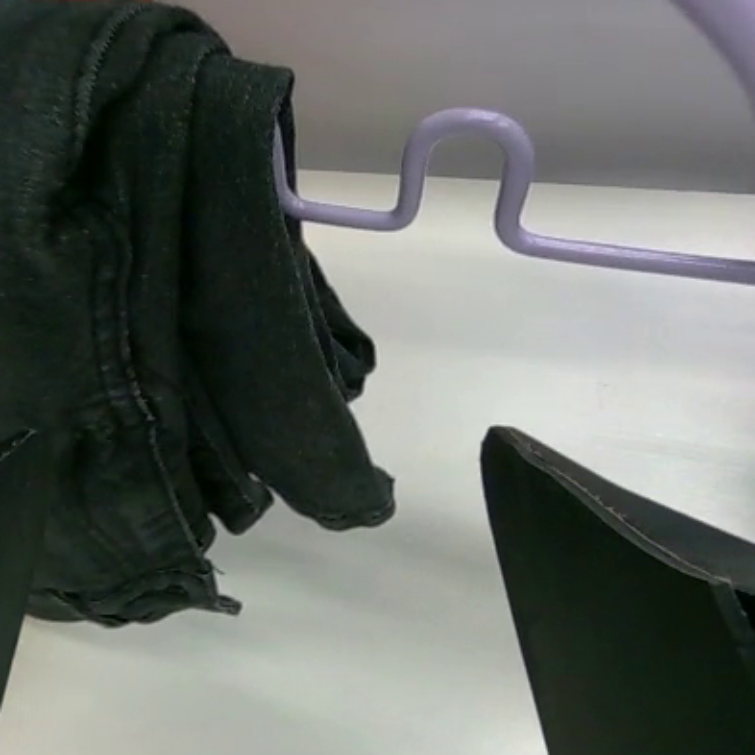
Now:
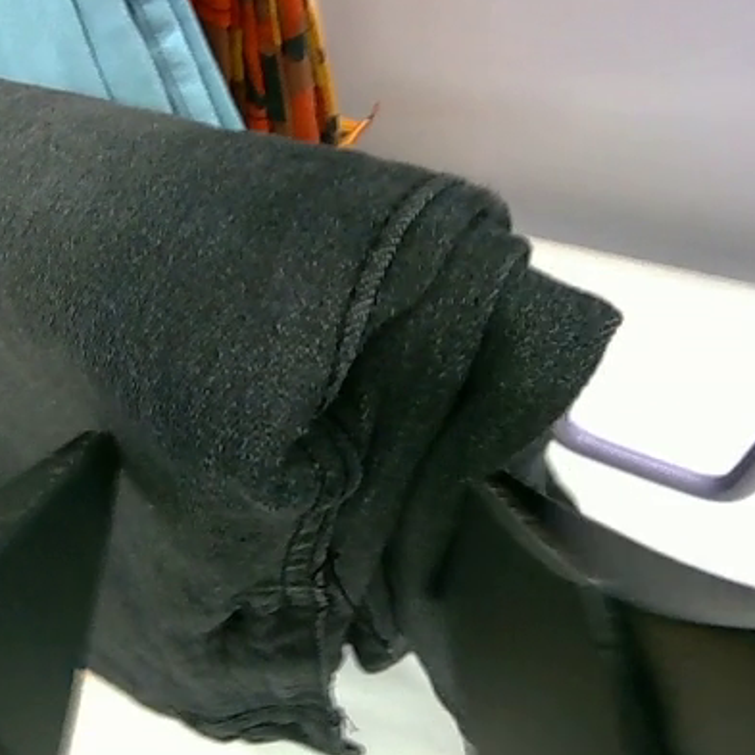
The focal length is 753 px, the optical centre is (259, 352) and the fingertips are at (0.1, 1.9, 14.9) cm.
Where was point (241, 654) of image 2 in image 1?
[93, 490]
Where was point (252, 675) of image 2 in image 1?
[111, 515]
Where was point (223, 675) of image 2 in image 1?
[86, 524]
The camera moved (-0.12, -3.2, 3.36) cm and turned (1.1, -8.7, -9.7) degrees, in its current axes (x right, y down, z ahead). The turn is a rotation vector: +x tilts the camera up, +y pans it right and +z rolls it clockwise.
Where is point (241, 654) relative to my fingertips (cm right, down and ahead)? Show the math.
In image 1: (93, 490)
Lens distortion: small
With the camera's turn undone = (93, 490) rotated by (-1.1, 8.7, 9.7) degrees = (188, 482)
Parallax in y = 482 - 654 = -172 px
Pixels from centre = 482 - 352 = 130 px
Depth = (focal length × move down - pixels from centre × move ahead) / parallax = (753 × (-3.2) - 130 × 3.36) / (-172) = (-2409.6 - 436.8) / (-172) = -2846.4 / (-172) = 16.5 cm
Right of the camera = (x - centre x) × depth / focal length = (241 - 259) × 16.5 / 753 = -0.4 cm
Down from the camera = (y - centre y) × depth / focal length = (654 - 352) × 16.5 / 753 = 6.6 cm
Offset = (right, down, depth) - fingertips = (-0.4, 6.6, 16.5) - (0.1, 1.9, 14.9) = (-0.5, 4.7, 1.6) cm
Between the fingers? no
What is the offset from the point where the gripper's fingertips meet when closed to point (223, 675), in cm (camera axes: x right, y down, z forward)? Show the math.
In image 1: (86, 524)
Lens distortion: small
With the camera's turn undone = (86, 524) rotated by (-1.1, 8.7, 9.7) degrees = (175, 513)
Parallax in y = 513 - 675 = -162 px
Pixels from centre = 513 - 352 = 161 px
Depth = (focal length × move down - pixels from centre × move ahead) / parallax = (753 × (-3.2) - 161 × 3.36) / (-162) = (-2409.6 - 540.96) / (-162) = -2950.56 / (-162) = 18.2 cm
Right of the camera = (x - centre x) × depth / focal length = (223 - 259) × 18.2 / 753 = -0.9 cm
Down from the camera = (y - centre y) × depth / focal length = (675 - 352) × 18.2 / 753 = 7.8 cm
Offset = (right, down, depth) - fingertips = (-0.9, 7.8, 18.2) - (0.1, 1.9, 14.9) = (-1.0, 5.9, 3.3) cm
Between the fingers? no
